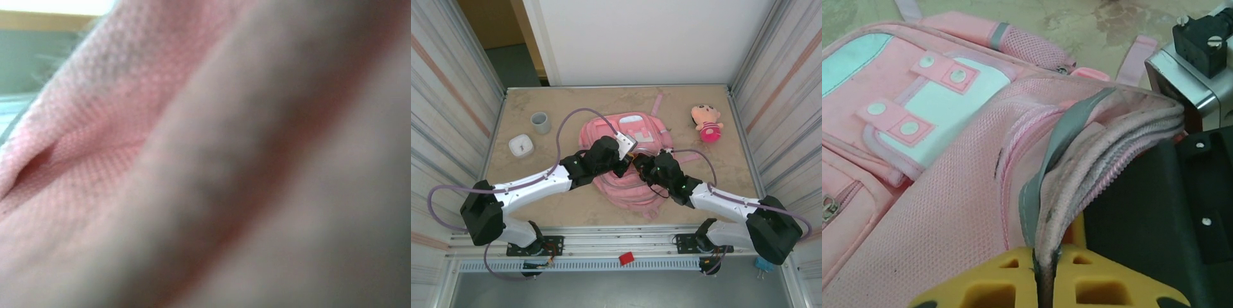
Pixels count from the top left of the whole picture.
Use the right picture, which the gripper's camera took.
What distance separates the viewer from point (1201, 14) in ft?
1.336

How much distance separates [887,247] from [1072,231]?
107 mm

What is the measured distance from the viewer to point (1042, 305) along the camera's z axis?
75 mm

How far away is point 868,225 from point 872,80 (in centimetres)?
13.0

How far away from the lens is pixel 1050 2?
42.1 centimetres

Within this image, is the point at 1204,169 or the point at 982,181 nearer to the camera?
the point at 1204,169

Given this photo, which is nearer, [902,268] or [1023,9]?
[902,268]

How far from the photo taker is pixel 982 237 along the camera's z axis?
16.5 cm

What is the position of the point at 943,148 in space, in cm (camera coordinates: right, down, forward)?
(-5.8, -0.4, 22.6)

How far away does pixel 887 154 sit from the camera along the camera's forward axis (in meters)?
0.226

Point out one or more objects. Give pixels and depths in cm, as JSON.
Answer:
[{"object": "backpack", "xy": [946, 195], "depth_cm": 18.0}]

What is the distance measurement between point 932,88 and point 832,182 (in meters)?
0.097

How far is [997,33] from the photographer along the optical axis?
0.332 meters

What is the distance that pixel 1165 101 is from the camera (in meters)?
0.136

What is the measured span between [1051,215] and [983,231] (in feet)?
0.287

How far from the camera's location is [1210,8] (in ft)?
1.354

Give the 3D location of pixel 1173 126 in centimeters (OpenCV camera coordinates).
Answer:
(5.5, -1.0, 12.0)

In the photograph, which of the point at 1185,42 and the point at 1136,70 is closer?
the point at 1185,42
